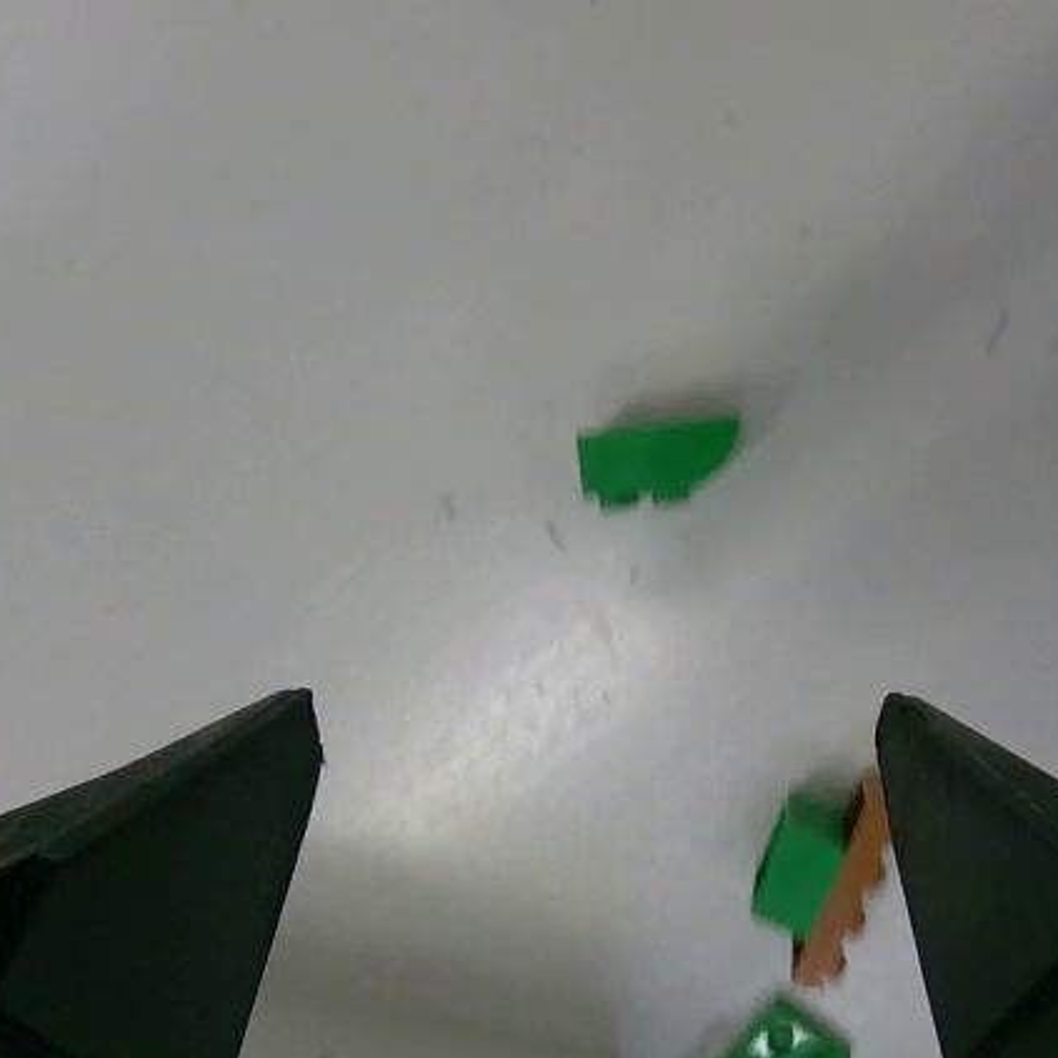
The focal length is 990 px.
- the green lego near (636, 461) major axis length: 4 cm
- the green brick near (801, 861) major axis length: 4 cm
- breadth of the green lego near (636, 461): 2 cm
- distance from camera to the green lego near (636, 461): 28 cm
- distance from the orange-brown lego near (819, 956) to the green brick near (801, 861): 3 cm
